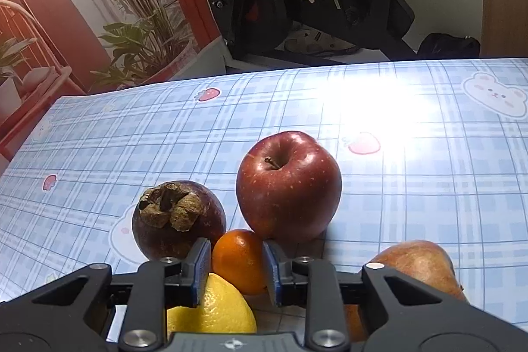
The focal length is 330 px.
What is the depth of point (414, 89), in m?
0.247
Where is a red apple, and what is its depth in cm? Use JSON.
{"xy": [289, 179], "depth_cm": 16.7}
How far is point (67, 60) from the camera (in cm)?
78.7
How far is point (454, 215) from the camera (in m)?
0.169
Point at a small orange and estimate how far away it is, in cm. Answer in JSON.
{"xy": [236, 254], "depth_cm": 17.6}
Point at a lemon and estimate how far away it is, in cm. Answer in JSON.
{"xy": [225, 311], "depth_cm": 12.8}
